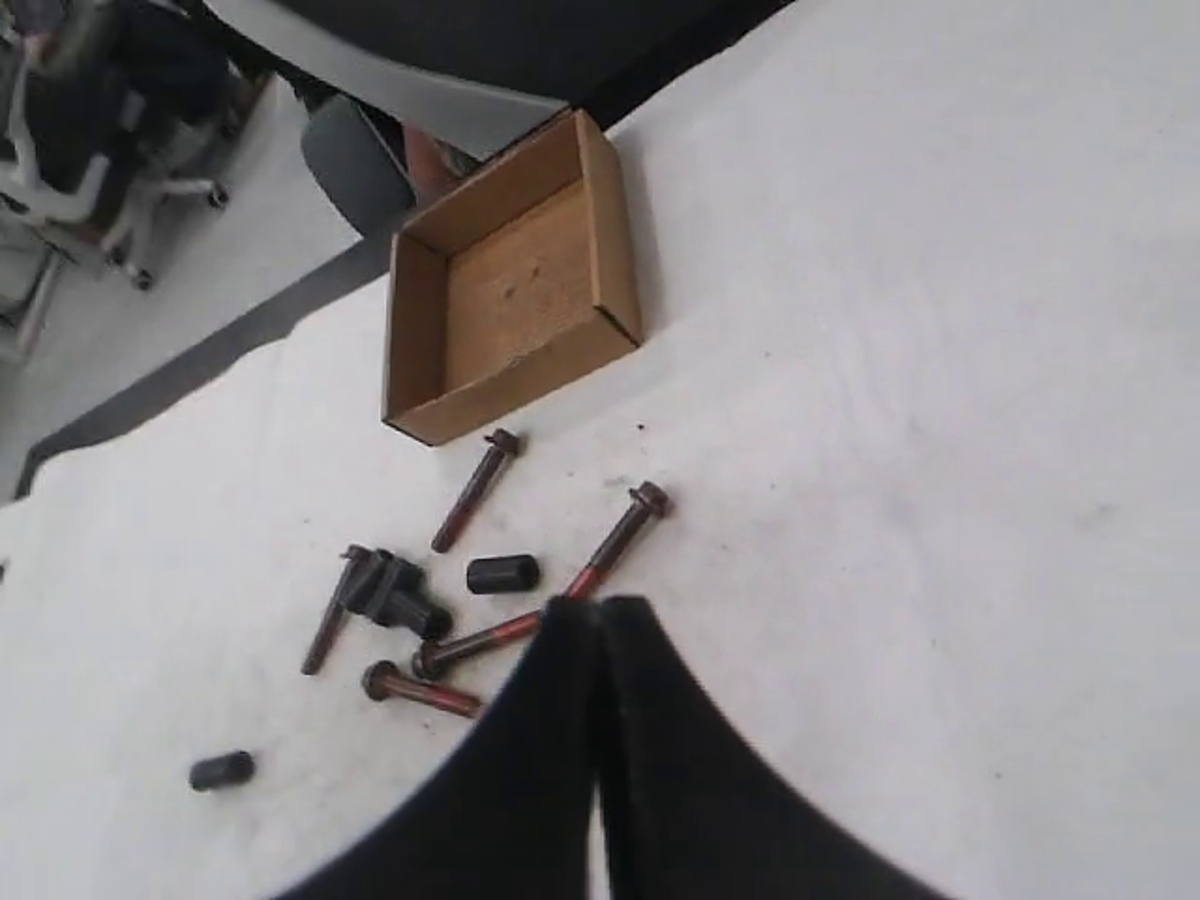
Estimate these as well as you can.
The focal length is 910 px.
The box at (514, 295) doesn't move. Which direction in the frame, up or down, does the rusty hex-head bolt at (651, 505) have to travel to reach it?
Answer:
Up.
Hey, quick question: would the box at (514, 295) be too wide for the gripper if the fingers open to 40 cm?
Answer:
No.
